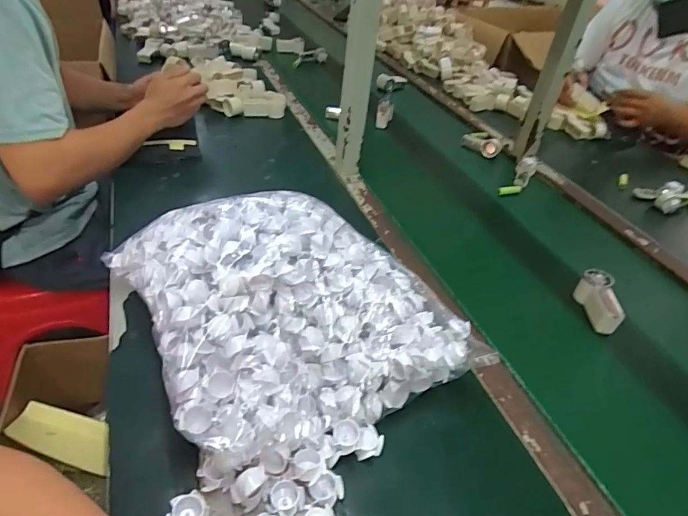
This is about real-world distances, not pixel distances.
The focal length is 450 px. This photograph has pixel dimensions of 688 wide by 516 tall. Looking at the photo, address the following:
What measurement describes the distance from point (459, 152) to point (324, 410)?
0.780 meters

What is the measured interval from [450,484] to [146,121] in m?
0.760

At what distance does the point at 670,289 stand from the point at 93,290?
1.079m

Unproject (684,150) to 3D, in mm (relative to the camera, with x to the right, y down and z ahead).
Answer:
(949, -300, 1242)

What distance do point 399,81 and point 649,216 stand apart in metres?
0.738

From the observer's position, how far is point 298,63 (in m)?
1.394

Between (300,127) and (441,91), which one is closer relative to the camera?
(300,127)

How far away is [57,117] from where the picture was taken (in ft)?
2.158

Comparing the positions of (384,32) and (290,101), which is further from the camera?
(384,32)

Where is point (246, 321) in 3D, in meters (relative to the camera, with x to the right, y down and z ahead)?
(-0.100, 0.065, 0.458)

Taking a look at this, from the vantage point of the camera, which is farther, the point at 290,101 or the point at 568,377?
the point at 290,101

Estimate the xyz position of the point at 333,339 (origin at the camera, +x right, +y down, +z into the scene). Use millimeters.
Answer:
(-11, 85, 465)

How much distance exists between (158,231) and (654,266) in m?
0.770

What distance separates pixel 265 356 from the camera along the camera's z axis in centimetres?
43.5

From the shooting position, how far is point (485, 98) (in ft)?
3.827

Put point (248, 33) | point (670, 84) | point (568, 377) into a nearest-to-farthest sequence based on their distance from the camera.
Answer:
point (568, 377) < point (670, 84) < point (248, 33)

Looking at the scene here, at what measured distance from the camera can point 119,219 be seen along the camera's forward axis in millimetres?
703

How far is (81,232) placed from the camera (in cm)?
87.0

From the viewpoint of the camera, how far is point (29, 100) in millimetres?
621

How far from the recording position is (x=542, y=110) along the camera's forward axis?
90.6 centimetres

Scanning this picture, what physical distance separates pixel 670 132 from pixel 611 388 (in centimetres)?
94.8

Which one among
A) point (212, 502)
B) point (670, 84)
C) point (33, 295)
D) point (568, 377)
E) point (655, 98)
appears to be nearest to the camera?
point (212, 502)

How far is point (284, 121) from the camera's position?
104.9 cm
